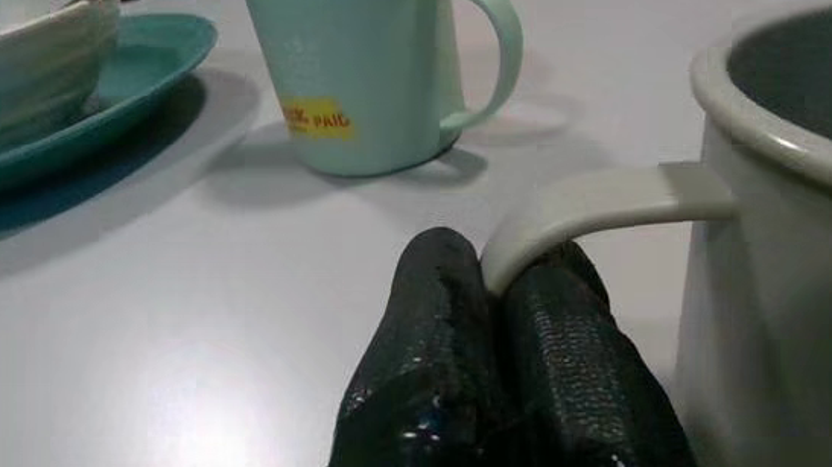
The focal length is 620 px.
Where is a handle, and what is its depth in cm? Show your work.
Position in the image: (586, 203)
Edges: (483, 252), (715, 175)
Span in pixels = √((715 - 483)² + (252 - 175)²) = 244 px
True span ≈ 3.5 cm
Depth = focal length · true span / span in pixels = 620 · 3.5 / 244 = 8.9 cm
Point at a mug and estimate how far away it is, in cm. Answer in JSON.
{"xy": [350, 8], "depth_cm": 19.8}
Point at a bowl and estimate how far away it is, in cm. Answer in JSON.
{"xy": [29, 57], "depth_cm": 25.4}
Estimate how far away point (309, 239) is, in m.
0.201
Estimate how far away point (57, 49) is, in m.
0.264
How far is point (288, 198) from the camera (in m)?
0.225
